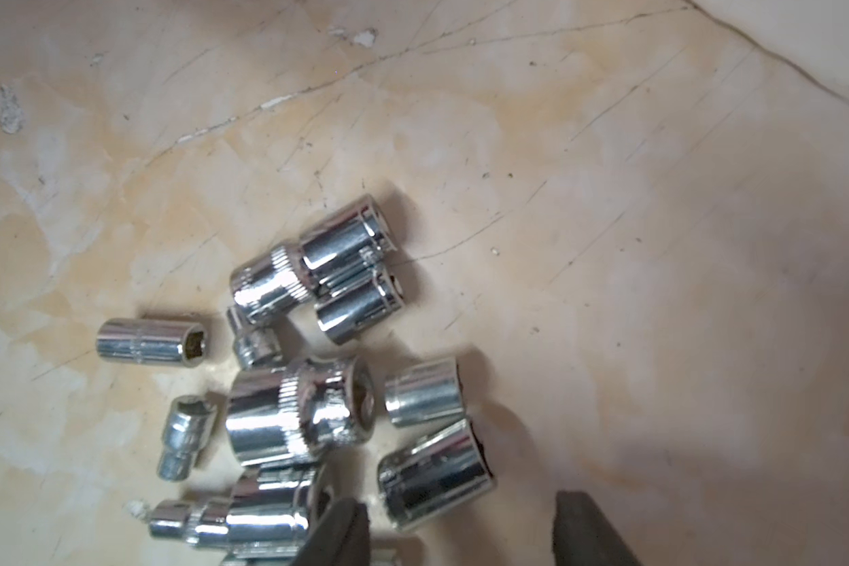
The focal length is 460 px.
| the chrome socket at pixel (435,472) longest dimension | 2.7 centimetres |
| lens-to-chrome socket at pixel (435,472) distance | 11.3 centimetres |
